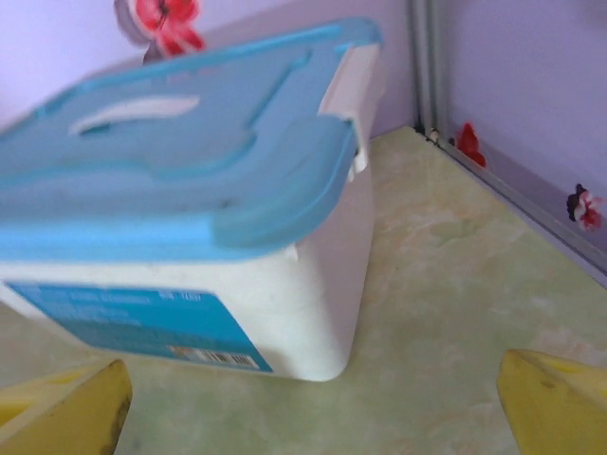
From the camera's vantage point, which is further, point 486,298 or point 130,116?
point 486,298

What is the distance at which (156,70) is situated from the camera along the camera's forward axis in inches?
12.79

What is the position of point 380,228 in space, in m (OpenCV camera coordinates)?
(0.075, 0.001, 0.371)

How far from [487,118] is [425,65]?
108 millimetres

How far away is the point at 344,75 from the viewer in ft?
0.666

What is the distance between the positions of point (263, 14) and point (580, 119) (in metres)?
0.330

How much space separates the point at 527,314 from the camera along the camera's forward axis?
26.5 centimetres

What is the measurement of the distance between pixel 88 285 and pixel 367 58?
218 millimetres

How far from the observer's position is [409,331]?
0.919 ft

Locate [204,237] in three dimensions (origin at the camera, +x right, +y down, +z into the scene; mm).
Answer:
(-37, 3, 135)

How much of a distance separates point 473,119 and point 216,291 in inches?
15.79

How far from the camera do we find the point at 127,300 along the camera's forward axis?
229mm

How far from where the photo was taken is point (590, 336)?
0.242 metres

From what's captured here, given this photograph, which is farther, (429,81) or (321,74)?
(429,81)

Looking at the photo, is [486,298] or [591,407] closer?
[591,407]

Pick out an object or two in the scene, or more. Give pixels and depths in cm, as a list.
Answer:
- blue lid [190, 218]: 13.4 cm

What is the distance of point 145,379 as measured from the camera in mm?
309

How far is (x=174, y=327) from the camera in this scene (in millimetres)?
246
